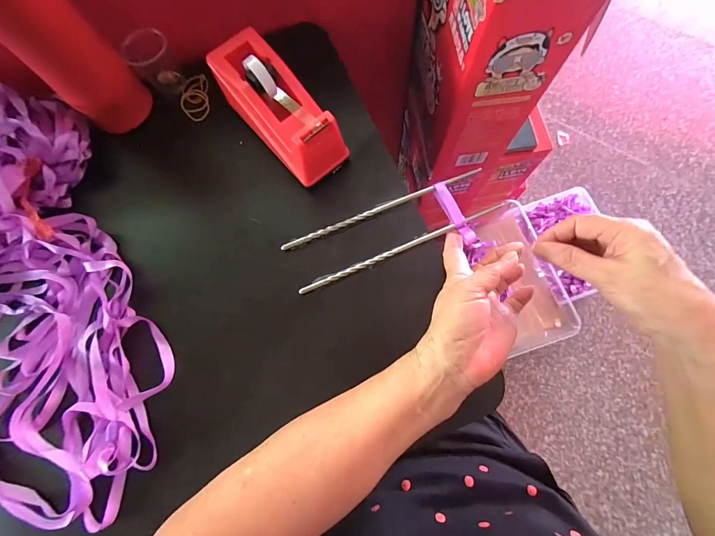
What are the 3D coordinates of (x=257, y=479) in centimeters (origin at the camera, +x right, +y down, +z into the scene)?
(-7.1, 14.9, 23.4)

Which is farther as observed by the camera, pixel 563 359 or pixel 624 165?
pixel 624 165

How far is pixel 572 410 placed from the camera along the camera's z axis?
3.268 ft

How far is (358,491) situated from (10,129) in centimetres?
48.7

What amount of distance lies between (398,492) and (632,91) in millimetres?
1737

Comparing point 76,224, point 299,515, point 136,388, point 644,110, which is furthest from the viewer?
point 644,110

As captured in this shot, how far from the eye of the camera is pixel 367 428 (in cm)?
24.7

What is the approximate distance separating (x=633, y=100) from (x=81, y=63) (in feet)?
5.764

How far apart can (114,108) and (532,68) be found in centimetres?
44.4

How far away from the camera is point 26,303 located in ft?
1.113

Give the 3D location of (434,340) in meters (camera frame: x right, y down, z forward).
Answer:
(0.061, 0.058, 0.263)

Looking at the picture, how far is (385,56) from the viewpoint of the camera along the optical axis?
0.516 meters

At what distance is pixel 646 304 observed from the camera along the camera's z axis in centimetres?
24.0

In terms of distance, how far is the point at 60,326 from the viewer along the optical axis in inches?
12.72

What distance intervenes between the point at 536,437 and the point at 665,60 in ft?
5.324

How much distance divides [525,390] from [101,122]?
115.6 cm

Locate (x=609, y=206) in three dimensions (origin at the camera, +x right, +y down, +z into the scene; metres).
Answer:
(0.876, -0.213, 1.153)

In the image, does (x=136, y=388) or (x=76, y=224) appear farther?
(x=76, y=224)

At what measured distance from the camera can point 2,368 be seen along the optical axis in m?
0.322

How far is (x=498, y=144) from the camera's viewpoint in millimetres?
477

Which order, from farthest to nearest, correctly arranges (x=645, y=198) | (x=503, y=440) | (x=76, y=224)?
1. (x=645, y=198)
2. (x=503, y=440)
3. (x=76, y=224)

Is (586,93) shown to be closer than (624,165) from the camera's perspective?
No

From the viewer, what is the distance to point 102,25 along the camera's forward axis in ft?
1.138
